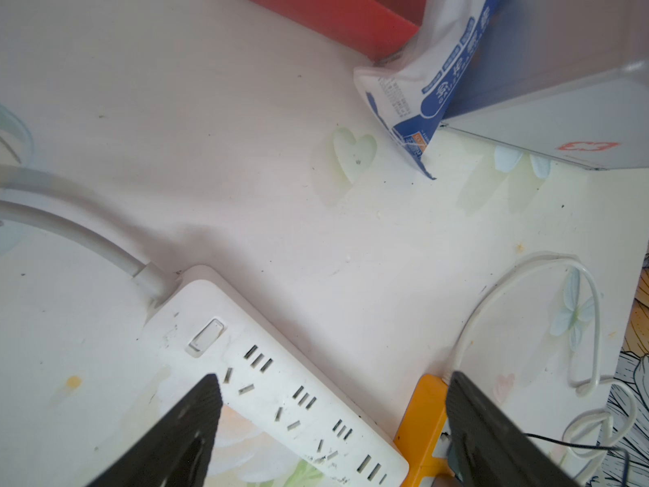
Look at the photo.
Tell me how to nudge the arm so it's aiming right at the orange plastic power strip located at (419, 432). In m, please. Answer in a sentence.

Centering the claw on the orange plastic power strip located at (419, 432) means moving it 0.069 m right and 0.152 m down.

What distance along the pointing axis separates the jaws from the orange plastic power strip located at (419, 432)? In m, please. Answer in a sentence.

For the fingertips to be even with the orange plastic power strip located at (419, 432), the arm must advance 0.072 m.

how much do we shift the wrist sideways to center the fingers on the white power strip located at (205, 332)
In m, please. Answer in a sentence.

For the fingers to line up with the white power strip located at (205, 332), the hand should shift 0.067 m left.

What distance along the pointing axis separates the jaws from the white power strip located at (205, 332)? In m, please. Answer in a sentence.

To be level with the white power strip located at (205, 332), the gripper must still advance 0.041 m.

